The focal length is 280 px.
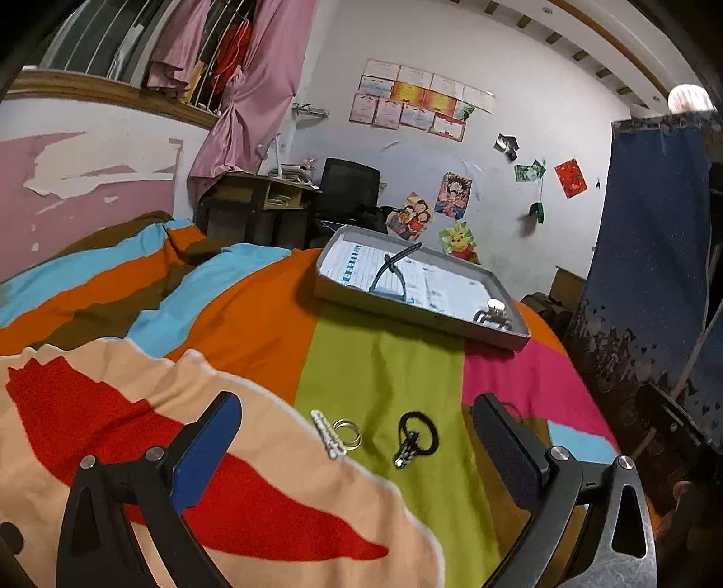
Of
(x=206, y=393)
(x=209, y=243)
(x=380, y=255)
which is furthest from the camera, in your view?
(x=209, y=243)

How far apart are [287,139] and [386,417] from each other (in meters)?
2.304

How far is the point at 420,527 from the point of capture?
17.7 cm

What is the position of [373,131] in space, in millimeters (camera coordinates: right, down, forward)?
(138, -1504, 1928)

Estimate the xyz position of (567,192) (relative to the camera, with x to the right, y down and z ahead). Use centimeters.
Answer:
(198.1, -115.0, 186.8)

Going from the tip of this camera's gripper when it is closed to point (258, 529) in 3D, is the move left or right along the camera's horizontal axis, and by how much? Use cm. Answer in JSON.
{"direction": "left", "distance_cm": 6.8}

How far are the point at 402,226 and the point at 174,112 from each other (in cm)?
186.3

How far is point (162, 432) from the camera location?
17.6 centimetres

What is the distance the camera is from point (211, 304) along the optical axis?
0.359m

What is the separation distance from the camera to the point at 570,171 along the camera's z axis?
1.784m

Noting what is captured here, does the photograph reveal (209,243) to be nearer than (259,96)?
Yes

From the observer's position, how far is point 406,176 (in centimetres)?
204.6

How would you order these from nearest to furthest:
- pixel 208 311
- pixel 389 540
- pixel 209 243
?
pixel 389 540 < pixel 208 311 < pixel 209 243

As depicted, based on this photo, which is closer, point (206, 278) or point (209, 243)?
point (206, 278)

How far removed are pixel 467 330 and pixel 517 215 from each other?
7.395ft

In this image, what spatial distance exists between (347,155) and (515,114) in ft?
5.241

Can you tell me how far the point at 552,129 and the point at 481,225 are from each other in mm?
1317

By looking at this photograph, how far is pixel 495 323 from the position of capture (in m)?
0.391

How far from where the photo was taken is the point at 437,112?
5.914ft

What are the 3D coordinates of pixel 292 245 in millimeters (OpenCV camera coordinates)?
(-562, -604, 2334)

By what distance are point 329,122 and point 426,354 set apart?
2.299 m

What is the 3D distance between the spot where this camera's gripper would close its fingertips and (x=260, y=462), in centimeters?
13.4

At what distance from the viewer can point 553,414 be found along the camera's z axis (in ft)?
1.077

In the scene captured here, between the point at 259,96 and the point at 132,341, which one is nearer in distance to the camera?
the point at 132,341

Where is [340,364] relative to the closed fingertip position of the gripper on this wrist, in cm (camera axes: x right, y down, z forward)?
(-1.9, 2.6, 20.7)

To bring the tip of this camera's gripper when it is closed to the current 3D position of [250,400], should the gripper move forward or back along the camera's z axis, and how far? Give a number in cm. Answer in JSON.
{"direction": "forward", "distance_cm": 11.7}

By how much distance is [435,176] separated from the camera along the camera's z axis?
6.618 ft
